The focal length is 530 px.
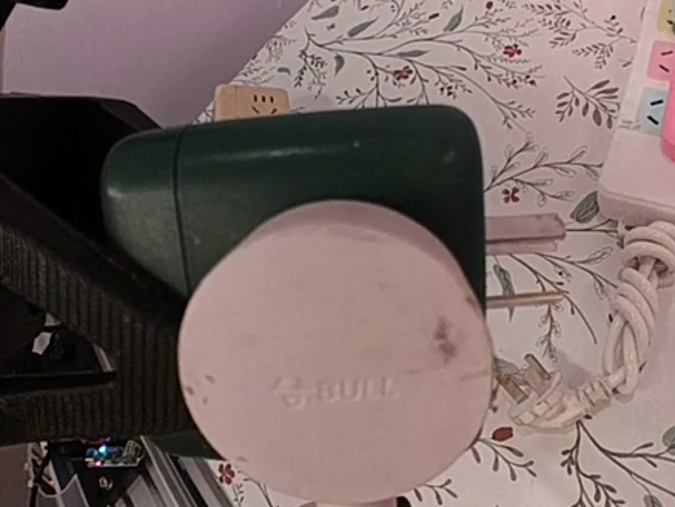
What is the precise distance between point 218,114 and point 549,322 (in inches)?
10.52

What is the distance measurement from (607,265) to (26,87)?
53.5 centimetres

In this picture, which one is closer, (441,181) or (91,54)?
(441,181)

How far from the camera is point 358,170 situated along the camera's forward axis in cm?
6.3

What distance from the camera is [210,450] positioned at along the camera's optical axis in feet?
0.267

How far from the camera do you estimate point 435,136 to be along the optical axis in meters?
0.061

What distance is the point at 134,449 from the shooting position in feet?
1.177

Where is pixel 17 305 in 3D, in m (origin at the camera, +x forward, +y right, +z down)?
(0.122, -0.085, 0.014)

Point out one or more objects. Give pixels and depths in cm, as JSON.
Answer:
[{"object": "pink plug", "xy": [333, 352], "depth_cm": 5.4}]

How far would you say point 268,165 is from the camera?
6.6cm

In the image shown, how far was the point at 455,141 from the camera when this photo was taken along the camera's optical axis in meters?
0.061

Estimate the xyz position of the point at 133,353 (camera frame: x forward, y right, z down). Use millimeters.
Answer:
(70, -29, 14)

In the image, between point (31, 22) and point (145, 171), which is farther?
point (31, 22)

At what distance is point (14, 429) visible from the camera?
0.073 m

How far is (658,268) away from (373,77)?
275mm

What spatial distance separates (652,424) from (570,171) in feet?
0.514

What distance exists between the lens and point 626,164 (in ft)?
0.814

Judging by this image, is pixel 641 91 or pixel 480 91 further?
pixel 480 91
